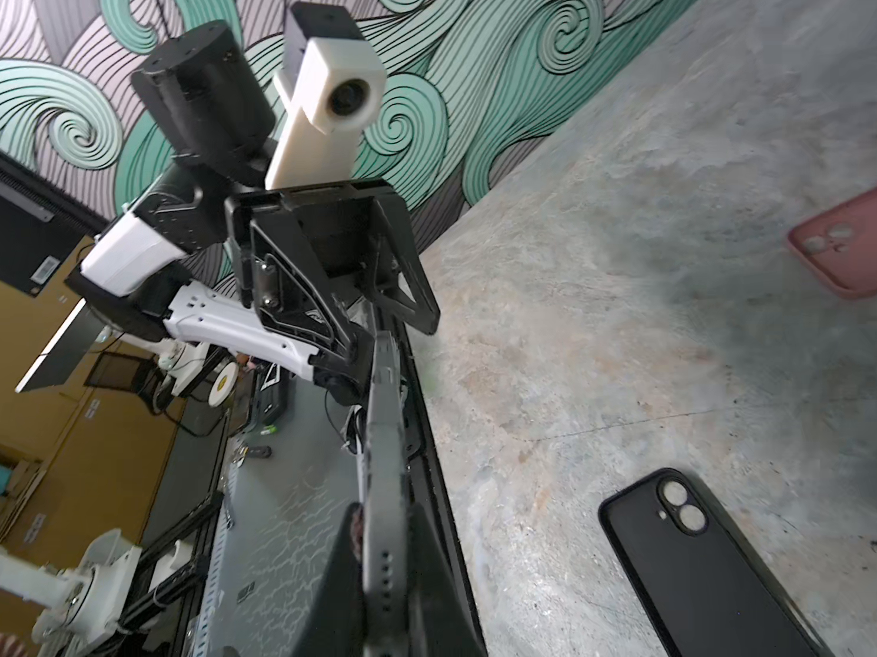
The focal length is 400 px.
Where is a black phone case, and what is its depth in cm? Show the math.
Position in the image: (715, 611)
Edges: (650, 619), (746, 554)
Size in the image = sqrt((746 - 650)^2 + (619 - 554)^2) = 116 px
Physical size ≈ 7.6 cm
Distance from the camera = focal length * physical size / size in the image = 400 * 7.6 / 116 = 26.2 cm
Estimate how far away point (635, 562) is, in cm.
30.3
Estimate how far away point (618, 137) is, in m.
0.558
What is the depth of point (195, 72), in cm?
22.6
